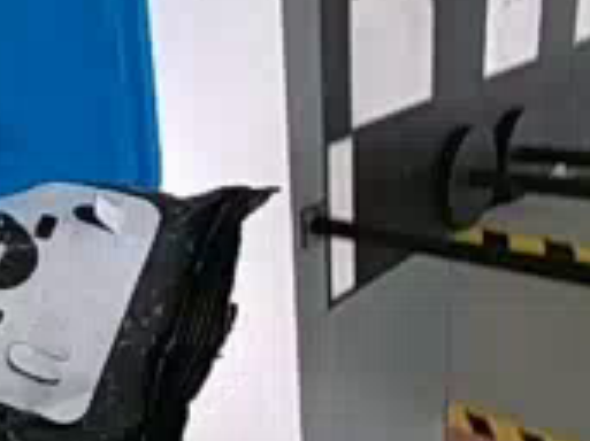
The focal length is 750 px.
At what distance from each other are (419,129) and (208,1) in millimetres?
1850

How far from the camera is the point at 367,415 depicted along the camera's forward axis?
226.4cm

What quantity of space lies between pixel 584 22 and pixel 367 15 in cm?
147.6

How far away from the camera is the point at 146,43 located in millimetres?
283

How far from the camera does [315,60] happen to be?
1.77m

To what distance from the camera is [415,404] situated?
2513 mm

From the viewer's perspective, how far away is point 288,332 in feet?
1.72

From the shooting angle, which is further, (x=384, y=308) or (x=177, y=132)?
(x=384, y=308)

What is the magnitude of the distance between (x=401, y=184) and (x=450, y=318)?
625 mm

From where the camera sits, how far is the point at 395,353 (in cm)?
233.6

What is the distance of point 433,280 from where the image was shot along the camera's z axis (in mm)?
2436

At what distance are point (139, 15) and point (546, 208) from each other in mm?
2483

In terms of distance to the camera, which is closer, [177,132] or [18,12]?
[18,12]

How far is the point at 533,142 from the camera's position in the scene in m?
2.90

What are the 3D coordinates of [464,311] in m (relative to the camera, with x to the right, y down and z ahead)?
(0.537, 0.307, 2.574)

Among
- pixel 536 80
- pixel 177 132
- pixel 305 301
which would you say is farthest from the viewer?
pixel 536 80

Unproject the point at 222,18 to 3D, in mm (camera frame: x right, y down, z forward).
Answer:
(-42, -111, 423)

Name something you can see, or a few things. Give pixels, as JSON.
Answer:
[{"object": "packet", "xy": [112, 377]}]
